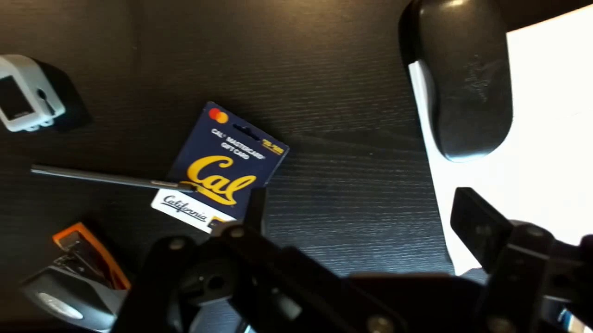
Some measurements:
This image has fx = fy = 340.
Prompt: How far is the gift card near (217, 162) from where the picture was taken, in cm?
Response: 35.2 centimetres.

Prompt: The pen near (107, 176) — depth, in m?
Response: 0.346 metres.

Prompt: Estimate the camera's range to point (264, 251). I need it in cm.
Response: 10.1 centimetres.

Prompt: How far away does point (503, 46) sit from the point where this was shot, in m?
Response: 0.300 metres.

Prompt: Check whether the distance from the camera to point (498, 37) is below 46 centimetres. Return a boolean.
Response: True

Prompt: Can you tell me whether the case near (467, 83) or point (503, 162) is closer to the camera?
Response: The case near (467, 83).

